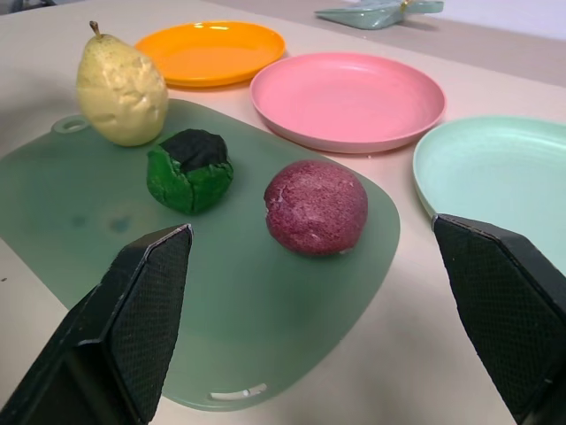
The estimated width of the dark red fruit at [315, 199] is 5.8 cm.
